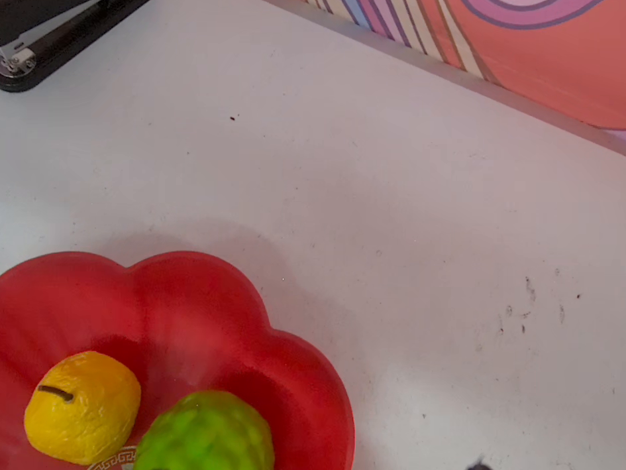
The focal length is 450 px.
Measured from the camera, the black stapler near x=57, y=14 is 34 cm away.
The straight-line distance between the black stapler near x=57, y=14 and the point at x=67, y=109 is 7 cm.
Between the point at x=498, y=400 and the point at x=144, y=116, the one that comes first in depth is the point at x=498, y=400.
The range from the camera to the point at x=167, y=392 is 27 cm.
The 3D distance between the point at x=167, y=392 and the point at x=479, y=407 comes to 20 cm.
